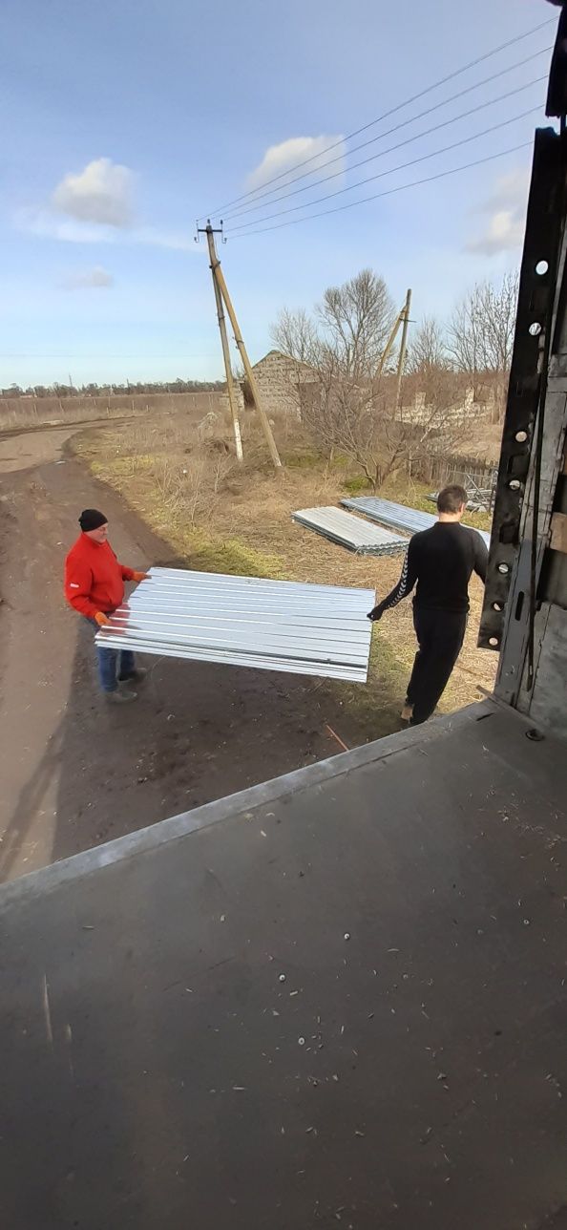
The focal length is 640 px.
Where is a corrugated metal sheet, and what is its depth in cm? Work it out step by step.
Pixel: (246, 623)
Edges: (115, 613), (369, 635)
Apparent size = √((369 - 115)² + (635 - 613)²) = 255 px
True size ≈ 193.5 cm
Distance = focal length · true size / apparent size = 640 · 193.5 / 255 = 485.6 cm
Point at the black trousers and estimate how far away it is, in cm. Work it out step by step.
Pixel: (433, 657)
Edges: (418, 725), (444, 611)
Apparent size = √((444 - 418)² + (725 - 611)²) = 117 px
True size ≈ 81.9 cm
Distance = focal length · true size / apparent size = 640 · 81.9 / 117 = 448.0 cm
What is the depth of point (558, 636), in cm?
286.7
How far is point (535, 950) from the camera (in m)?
2.34
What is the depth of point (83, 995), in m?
2.27
